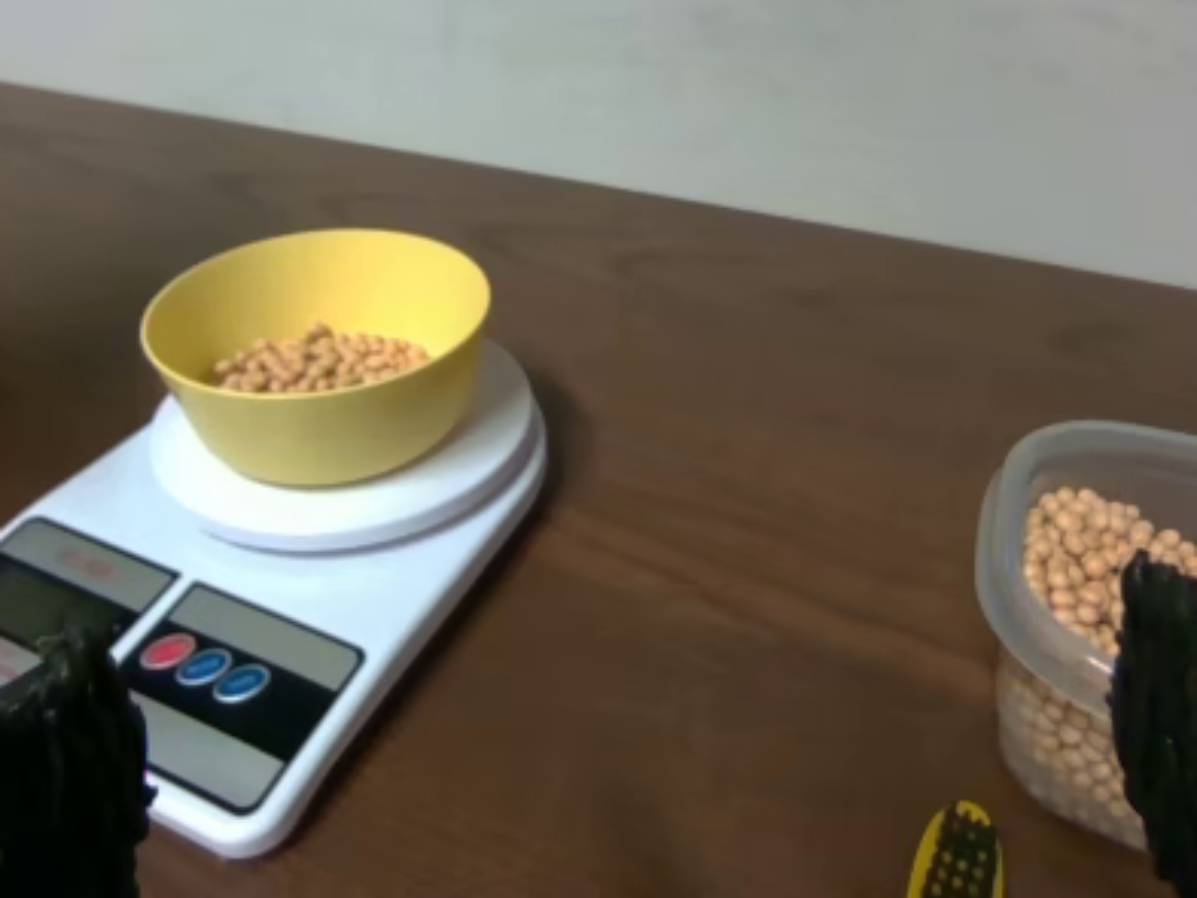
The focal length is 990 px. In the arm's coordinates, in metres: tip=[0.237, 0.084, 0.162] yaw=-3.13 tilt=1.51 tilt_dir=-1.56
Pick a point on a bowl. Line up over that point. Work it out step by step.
Bowl: pixel (303, 421)
Where the gripper would land: below the image
Offset right in the image ≈ -0.086 m
Offset up in the image ≈ 0.188 m
Image right, in the arm's axes = (cos(yaw), sin(yaw)) = (cos(-3.13), sin(-3.13)) = (-1.000, -0.012)
Image up, in the arm's axes = (-sin(yaw), cos(yaw)) = (0.012, -1.000)
Move = offset right · image right + offset up · image up = -0.086 · (-1.000, -0.012) + 0.188 · (0.012, -1.000) = (0.088, -0.187) m
New position = tip + move = (0.237, 0.084) + (0.088, -0.187) = (0.325, -0.103) m
Length of the move = √(0.088² + (-0.187)²) = 0.207 m
Lined up before moving (within 0.02 m)? 0.207 ≥ 0.02, so no
